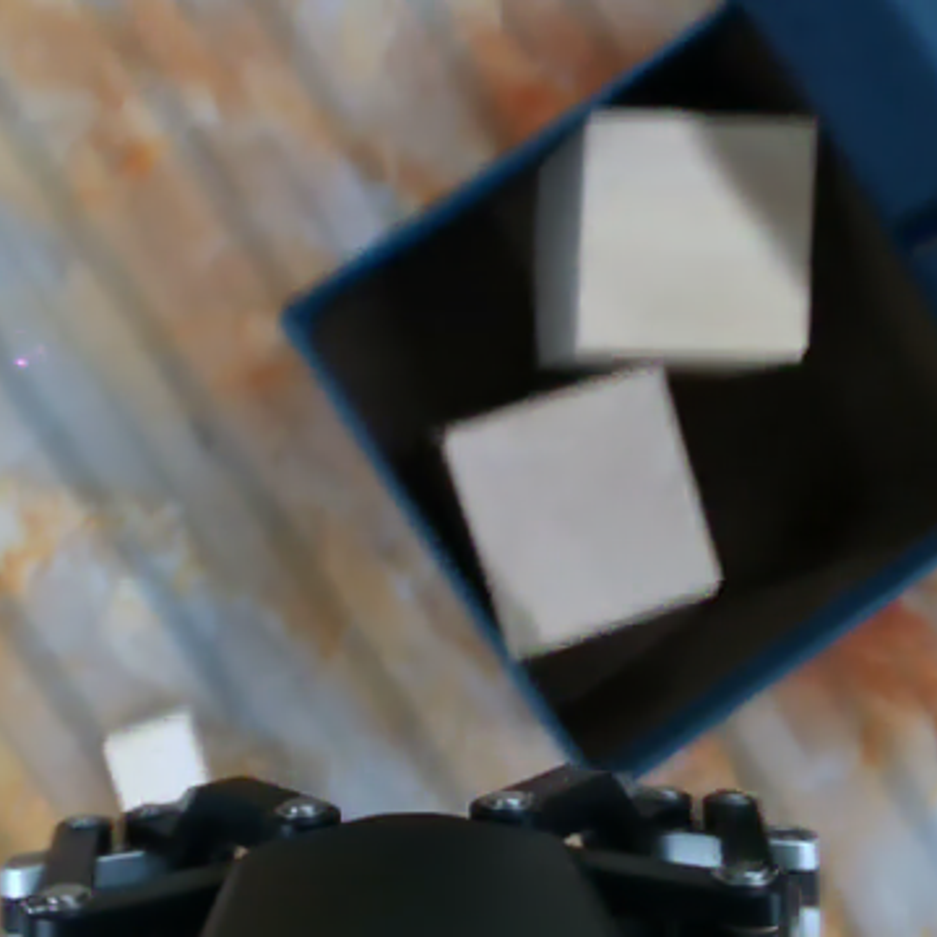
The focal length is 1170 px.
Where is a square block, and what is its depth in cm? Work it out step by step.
Pixel: (678, 191)
Opposite edges: (673, 359), (677, 110)
Size in pixels = √((677 − 673)² + (359 − 110)²) = 249 px
Real size ≈ 6.3 cm
Distance = focal length × real size ÷ size in pixels = 1170 × 6.3 ÷ 249 = 29.6 cm
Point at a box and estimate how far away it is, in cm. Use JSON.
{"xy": [868, 451], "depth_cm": 36.8}
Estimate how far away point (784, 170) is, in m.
0.30
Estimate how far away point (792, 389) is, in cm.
36.5
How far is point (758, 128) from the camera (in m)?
0.30
